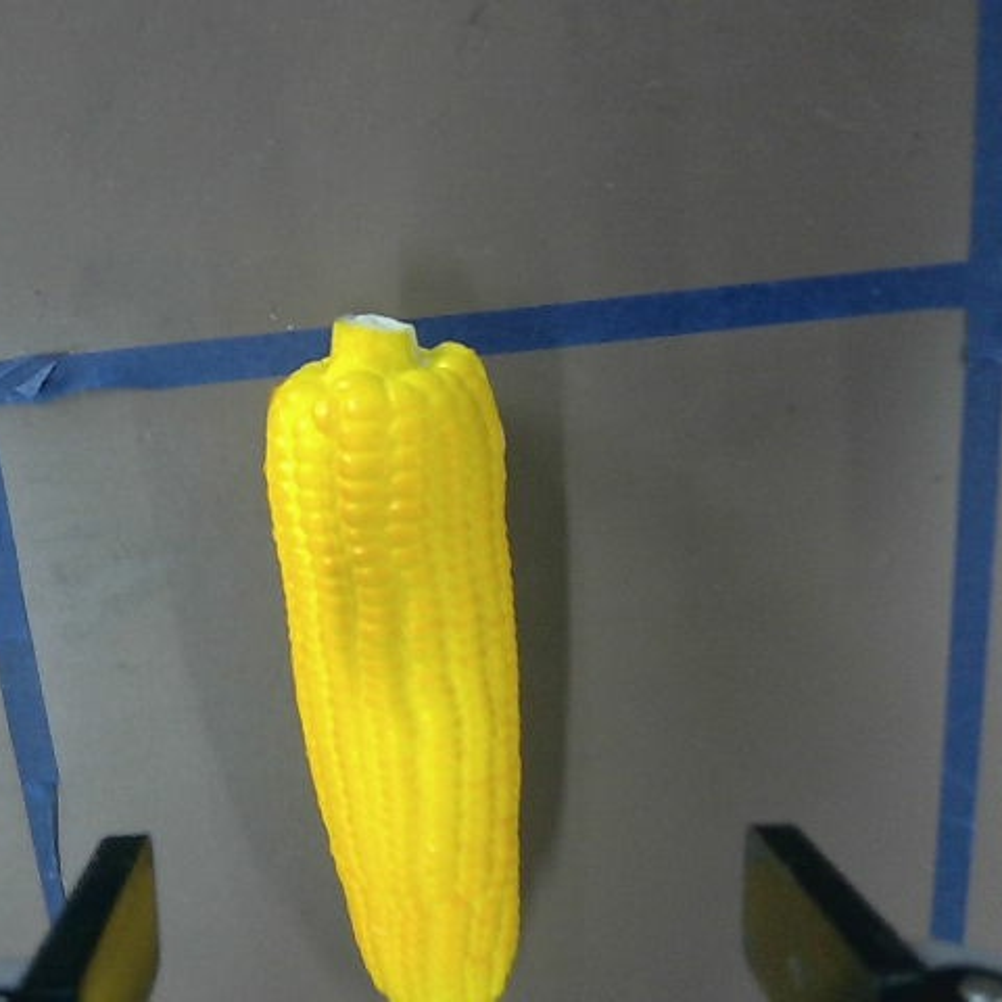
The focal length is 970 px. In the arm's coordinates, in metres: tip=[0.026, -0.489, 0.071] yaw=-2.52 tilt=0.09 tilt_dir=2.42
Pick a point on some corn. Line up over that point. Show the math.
Corn: pixel (383, 437)
Where the gripper would land: (428, 756)
Error right in the picture ≈ -0.008 m
Error up in the picture ≈ 0.066 m
Picture right, in the arm's axes = (cos(yaw), sin(yaw)) = (cos(-2.52), sin(-2.52)) = (-0.813, -0.582)
Picture up, in the arm's axes = (-sin(yaw), cos(yaw)) = (0.582, -0.813)
Move = error right * picture right + error up * picture up = -0.008 * (-0.813, -0.582) + 0.066 * (0.582, -0.813) = (0.045, -0.049) m
Goal = tip + move = (0.026, -0.489) + (0.045, -0.049) = (0.071, -0.538) m
Length of the move = sqrt(0.045^2 + (-0.049)^2) = 0.067 m
Lined up to begin with (within 0.02 m)? 0.067 >= 0.02, so no
